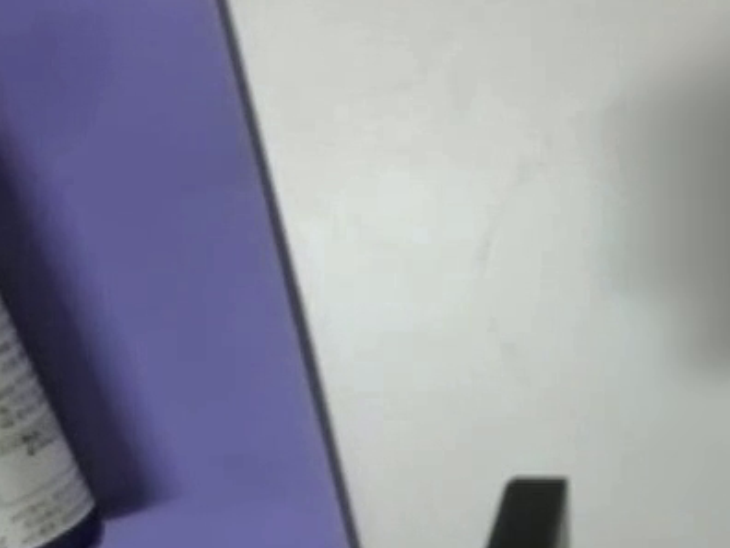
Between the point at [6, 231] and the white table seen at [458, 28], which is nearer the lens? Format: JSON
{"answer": "white table seen at [458, 28]"}

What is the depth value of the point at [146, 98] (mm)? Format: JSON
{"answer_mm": 211}

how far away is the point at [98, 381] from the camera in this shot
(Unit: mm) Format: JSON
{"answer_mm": 230}

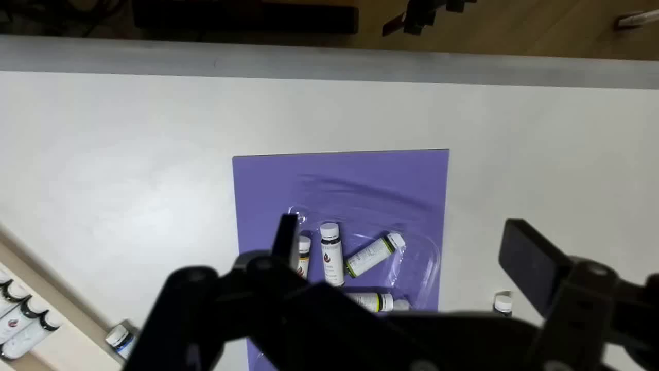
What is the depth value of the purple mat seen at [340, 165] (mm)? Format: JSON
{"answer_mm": 450}

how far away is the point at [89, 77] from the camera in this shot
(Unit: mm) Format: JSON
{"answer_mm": 392}

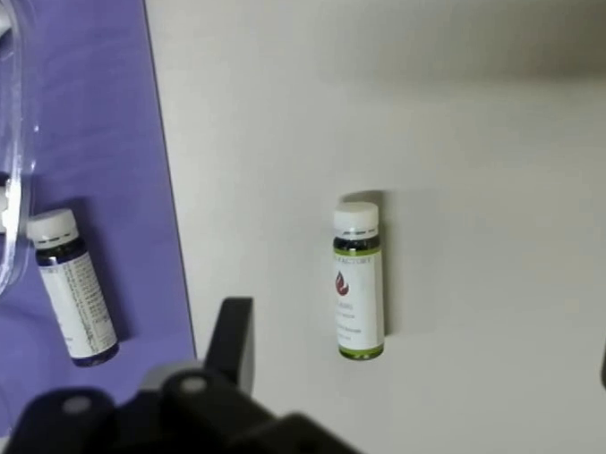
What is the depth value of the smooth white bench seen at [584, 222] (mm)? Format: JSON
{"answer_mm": 333}

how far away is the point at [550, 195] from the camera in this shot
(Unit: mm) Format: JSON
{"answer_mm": 329}

